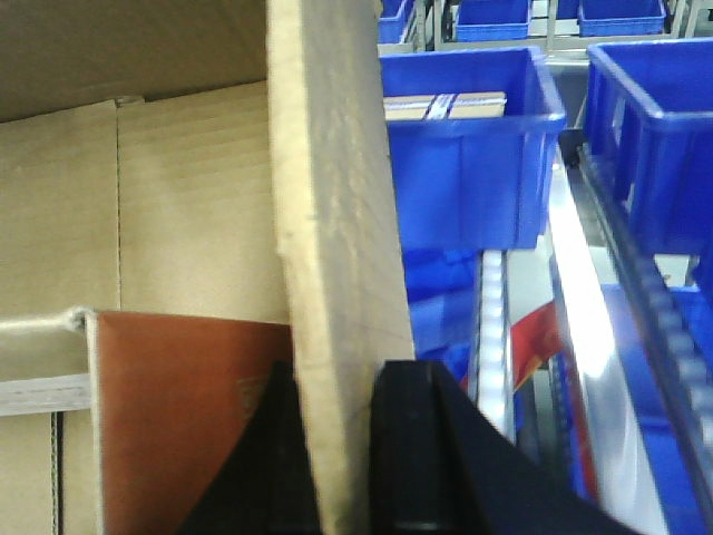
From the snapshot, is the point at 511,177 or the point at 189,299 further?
the point at 511,177

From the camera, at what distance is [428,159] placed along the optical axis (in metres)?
0.615

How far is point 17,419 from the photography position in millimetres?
278

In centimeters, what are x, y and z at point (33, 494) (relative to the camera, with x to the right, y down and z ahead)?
(-16.1, 12.2, 27.6)

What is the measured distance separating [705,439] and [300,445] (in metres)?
0.392

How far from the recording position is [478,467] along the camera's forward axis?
2.97 inches

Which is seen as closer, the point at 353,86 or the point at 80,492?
the point at 353,86

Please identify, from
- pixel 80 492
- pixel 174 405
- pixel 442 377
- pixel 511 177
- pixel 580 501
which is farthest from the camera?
pixel 511 177

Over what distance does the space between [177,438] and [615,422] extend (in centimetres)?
39.4

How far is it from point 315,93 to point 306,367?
4.4cm

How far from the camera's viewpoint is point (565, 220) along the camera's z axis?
685 mm

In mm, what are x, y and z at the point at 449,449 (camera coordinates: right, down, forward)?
(14, 30, 84)

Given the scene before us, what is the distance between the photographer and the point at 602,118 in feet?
2.780

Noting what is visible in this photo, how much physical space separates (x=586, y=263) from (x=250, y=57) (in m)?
0.479

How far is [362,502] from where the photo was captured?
0.080 metres

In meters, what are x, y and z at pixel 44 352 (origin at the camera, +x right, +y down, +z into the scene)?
(-0.076, 0.025, 0.135)

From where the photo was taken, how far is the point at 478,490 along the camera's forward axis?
70 millimetres

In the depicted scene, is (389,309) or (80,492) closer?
(389,309)

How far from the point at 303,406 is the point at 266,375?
117 mm

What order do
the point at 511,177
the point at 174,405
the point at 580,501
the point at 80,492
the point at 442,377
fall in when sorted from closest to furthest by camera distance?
the point at 580,501, the point at 442,377, the point at 174,405, the point at 80,492, the point at 511,177

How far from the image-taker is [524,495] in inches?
2.71

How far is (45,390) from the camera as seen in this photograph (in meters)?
0.243

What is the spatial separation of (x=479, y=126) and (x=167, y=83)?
0.369 metres
